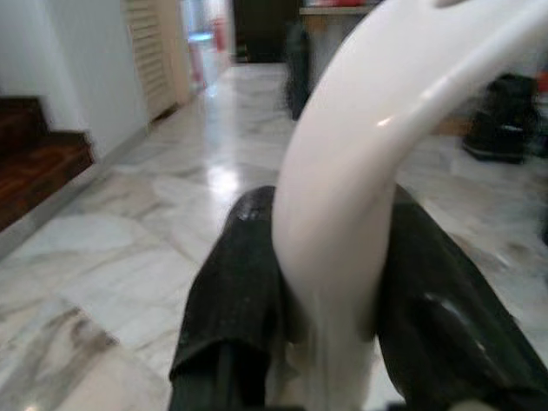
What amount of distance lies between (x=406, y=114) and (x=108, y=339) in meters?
1.079

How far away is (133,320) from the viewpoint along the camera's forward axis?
1.015 metres

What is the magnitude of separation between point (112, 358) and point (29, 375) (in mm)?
200

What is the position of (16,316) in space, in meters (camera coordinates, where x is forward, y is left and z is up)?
(1.040, 0.761, -0.329)

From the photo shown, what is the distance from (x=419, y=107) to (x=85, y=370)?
1.061 metres

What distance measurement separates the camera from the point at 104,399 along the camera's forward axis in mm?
838

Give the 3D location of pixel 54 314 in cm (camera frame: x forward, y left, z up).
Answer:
(104.1, 65.2, -32.4)

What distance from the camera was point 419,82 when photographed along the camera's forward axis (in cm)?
8.0

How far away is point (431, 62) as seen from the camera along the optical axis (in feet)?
0.257

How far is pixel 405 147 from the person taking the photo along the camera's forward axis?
0.087 meters

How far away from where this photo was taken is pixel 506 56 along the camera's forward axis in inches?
2.89

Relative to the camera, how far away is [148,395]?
33.05 inches

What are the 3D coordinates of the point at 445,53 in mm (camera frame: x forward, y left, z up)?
(77, -38, 33)

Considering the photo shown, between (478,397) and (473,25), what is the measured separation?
82 millimetres

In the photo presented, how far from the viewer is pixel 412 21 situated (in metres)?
0.082

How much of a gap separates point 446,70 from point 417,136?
16mm

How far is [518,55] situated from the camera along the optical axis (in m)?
0.074
